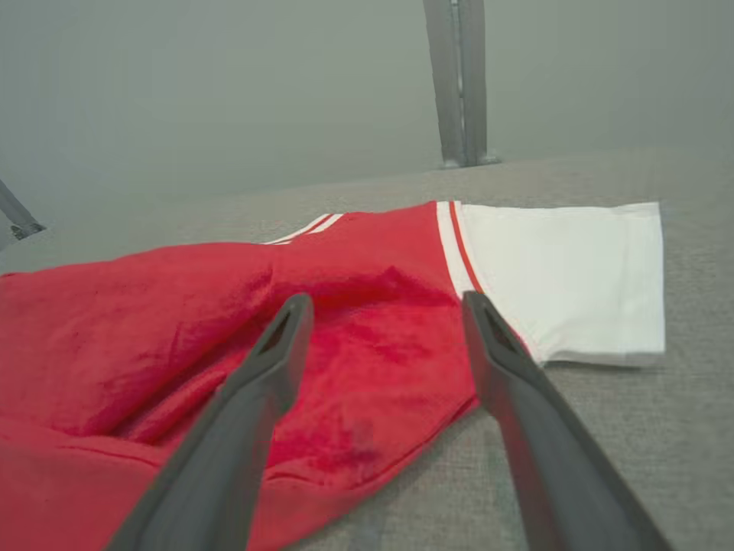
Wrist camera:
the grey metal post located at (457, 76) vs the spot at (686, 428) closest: The spot at (686, 428).
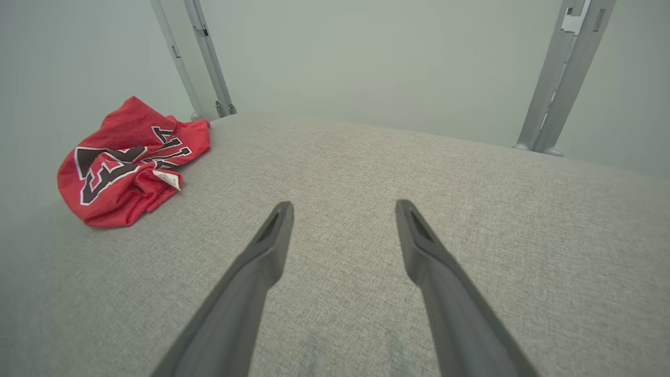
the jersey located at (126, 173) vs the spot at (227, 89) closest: The jersey located at (126, 173).
